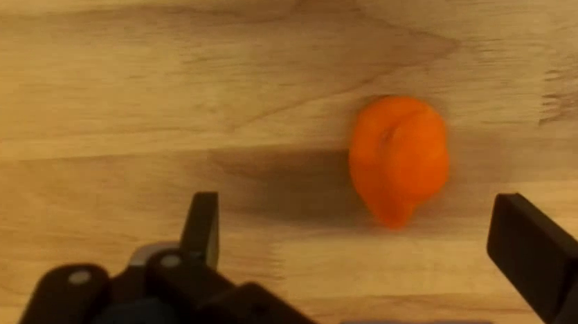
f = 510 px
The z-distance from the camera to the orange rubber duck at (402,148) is 17.5 cm.
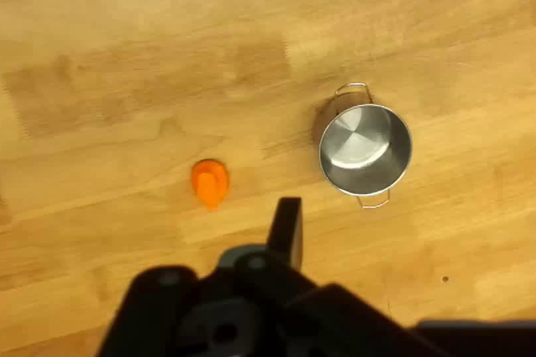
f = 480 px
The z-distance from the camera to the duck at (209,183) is 49.4 cm.
